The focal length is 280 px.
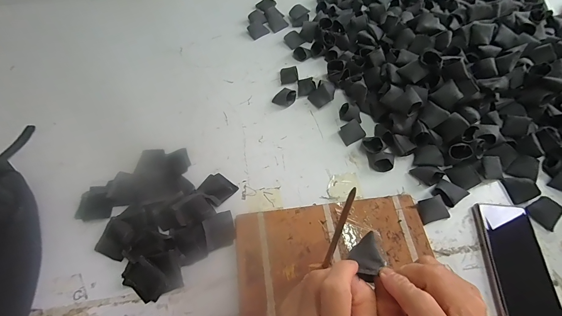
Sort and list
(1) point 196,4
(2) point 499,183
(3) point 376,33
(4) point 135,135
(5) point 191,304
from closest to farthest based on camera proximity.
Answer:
(5) point 191,304 → (2) point 499,183 → (4) point 135,135 → (3) point 376,33 → (1) point 196,4

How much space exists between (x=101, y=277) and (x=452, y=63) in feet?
2.089

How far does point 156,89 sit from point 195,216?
31.6cm

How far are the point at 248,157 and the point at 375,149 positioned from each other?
219mm

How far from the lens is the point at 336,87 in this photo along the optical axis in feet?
1.916

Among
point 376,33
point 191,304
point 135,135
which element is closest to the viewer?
point 191,304

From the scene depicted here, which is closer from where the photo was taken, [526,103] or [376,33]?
[526,103]

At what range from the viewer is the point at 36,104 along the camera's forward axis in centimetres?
57.8

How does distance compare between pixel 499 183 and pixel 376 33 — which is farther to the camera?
pixel 376 33

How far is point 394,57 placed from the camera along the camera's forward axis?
0.544 metres

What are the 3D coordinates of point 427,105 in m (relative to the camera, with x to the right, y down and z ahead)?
(0.249, -0.089, 0.483)

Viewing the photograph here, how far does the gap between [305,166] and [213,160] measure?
0.531ft

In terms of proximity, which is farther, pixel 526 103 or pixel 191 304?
pixel 526 103

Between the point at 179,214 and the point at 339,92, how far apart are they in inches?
14.96

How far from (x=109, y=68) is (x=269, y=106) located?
1.286ft

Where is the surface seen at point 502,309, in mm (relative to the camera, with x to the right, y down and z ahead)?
(285, 195, 365)

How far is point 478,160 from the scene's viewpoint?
0.456m

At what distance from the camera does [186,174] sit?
18.74 inches

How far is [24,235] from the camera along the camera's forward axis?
39.2 cm

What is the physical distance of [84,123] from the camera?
1.811 ft

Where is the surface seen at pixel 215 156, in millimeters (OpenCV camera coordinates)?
(-116, -2, 503)

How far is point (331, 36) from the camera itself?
2.006 ft

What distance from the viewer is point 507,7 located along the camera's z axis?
57.4 centimetres
